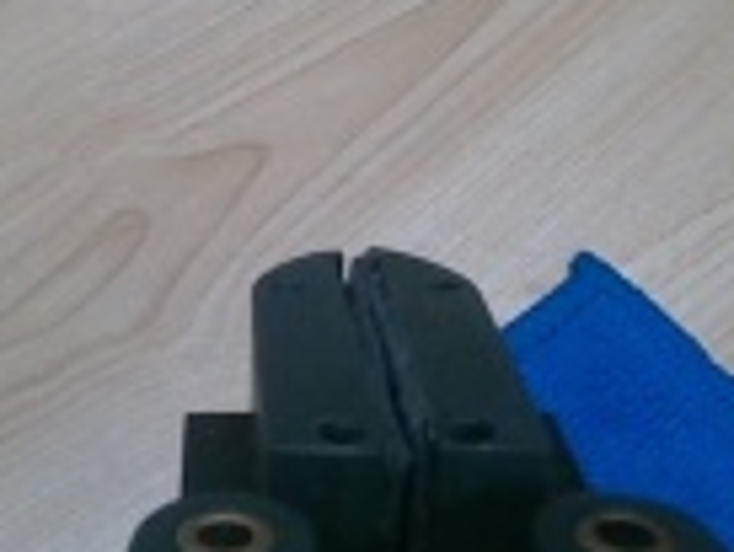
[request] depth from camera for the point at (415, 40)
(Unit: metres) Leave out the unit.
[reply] 0.223
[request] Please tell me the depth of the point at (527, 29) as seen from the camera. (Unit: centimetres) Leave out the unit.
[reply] 22.9
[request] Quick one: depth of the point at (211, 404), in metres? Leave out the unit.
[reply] 0.182
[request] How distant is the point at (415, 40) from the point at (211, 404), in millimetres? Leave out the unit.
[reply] 84
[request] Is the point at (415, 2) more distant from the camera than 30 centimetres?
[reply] no
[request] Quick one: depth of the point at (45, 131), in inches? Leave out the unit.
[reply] 7.9
